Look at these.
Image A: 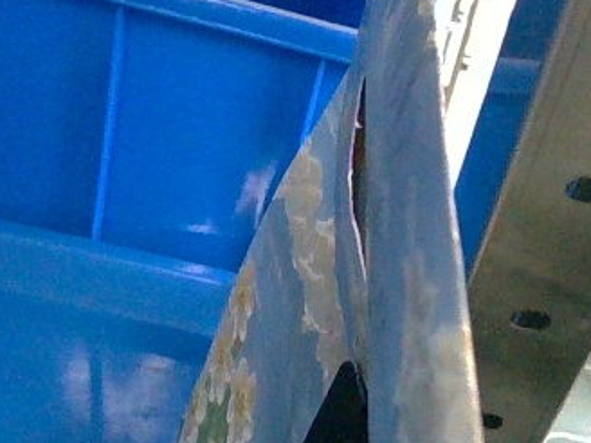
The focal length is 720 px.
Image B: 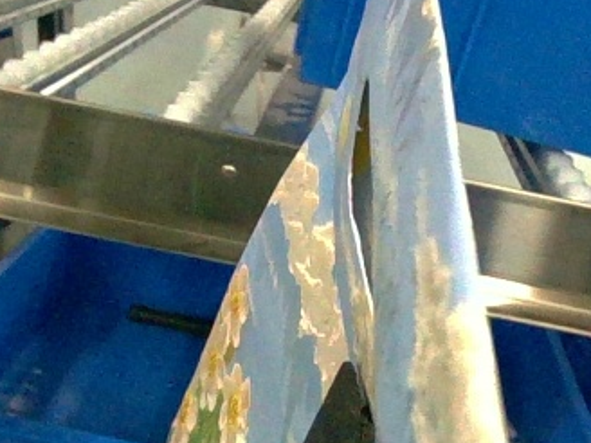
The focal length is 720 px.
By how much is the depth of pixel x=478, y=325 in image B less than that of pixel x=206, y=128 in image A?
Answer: 287mm
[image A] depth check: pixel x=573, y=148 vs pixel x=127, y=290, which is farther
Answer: pixel x=127, y=290
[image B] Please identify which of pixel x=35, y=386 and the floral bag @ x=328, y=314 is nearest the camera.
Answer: the floral bag @ x=328, y=314
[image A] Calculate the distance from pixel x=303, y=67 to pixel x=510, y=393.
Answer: about 178mm
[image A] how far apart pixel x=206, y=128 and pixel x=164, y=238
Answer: about 70mm
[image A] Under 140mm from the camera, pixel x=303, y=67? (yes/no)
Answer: no
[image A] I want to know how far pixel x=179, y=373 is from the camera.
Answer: about 360mm
